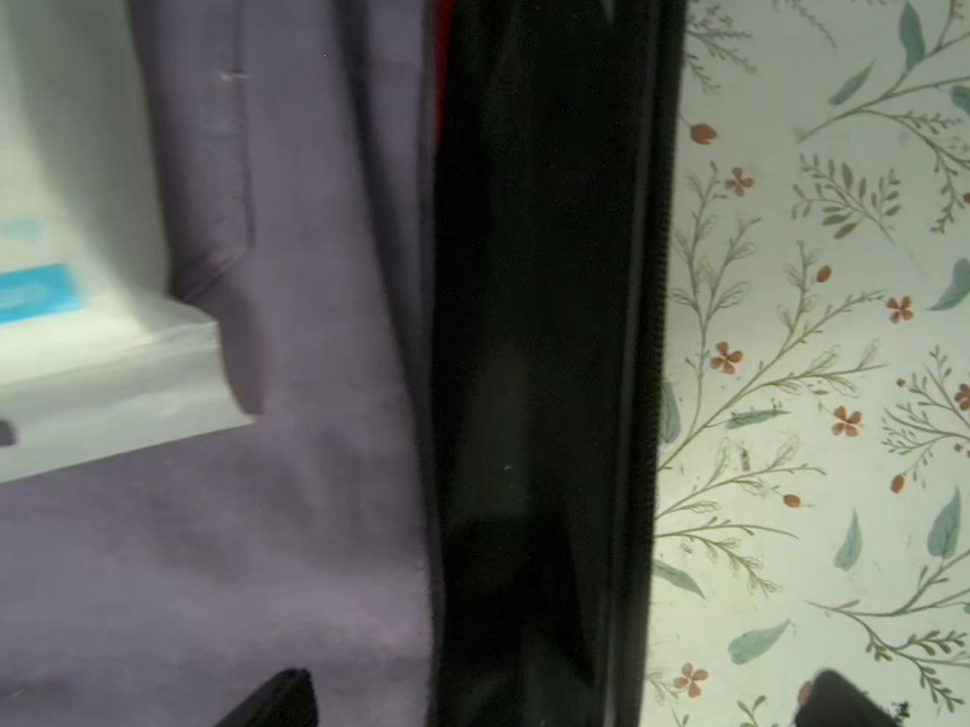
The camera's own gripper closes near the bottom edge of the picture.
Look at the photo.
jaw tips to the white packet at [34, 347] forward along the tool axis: 4.9 cm
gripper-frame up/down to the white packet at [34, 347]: 4.8 cm up
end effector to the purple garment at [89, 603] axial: 3.4 cm
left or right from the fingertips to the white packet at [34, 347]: Left
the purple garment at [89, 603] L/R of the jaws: Left
